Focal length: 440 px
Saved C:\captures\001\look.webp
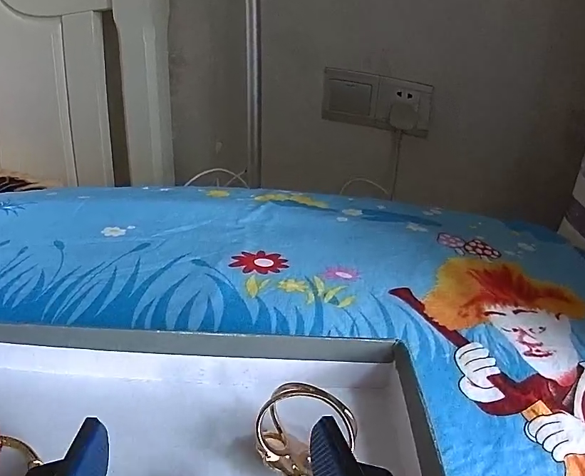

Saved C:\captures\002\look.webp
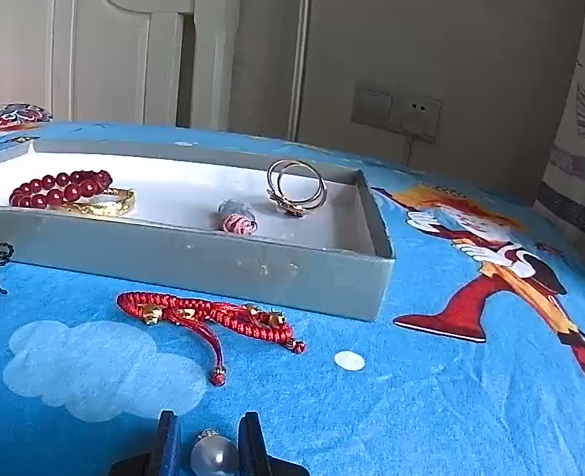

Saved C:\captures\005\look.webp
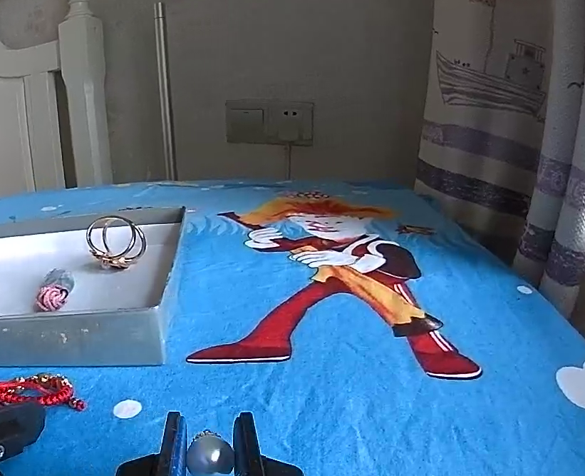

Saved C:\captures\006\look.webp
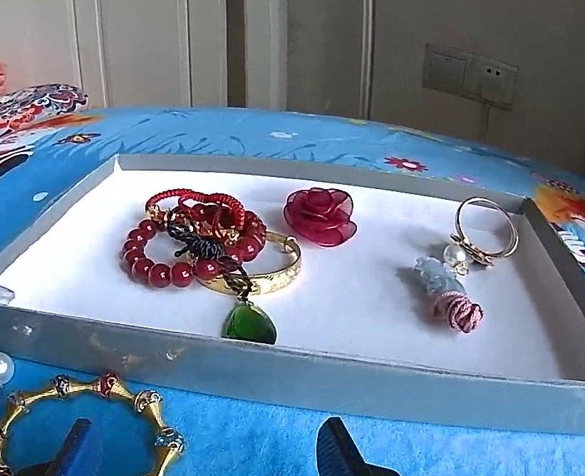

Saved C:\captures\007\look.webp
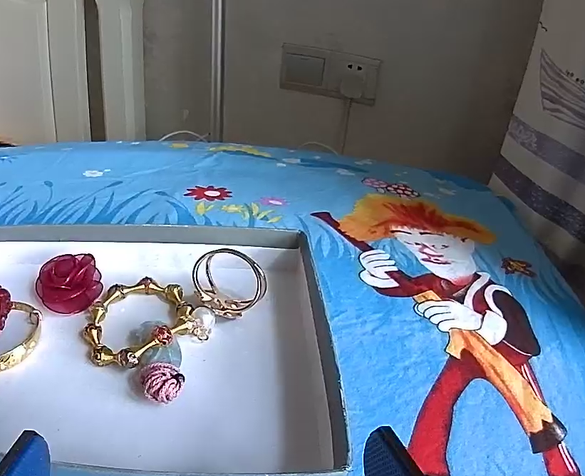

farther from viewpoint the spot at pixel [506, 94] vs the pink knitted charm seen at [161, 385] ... spot at pixel [506, 94]
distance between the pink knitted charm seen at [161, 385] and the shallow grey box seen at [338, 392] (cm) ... 7.9
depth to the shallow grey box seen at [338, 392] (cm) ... 18.1
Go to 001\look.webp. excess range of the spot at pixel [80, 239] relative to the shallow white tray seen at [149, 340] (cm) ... 14.1
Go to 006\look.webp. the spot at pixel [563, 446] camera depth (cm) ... 14.4
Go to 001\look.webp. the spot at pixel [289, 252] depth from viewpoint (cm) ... 33.9
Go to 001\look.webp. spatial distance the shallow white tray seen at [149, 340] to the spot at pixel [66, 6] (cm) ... 74.1
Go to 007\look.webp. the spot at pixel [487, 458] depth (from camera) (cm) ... 19.3
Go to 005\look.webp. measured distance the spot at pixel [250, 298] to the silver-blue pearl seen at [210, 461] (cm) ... 17.5
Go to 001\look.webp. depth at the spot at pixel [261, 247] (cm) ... 34.3
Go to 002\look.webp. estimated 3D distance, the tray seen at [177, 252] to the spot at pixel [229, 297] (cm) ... 3.2
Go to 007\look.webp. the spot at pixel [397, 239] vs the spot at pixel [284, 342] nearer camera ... spot at pixel [284, 342]
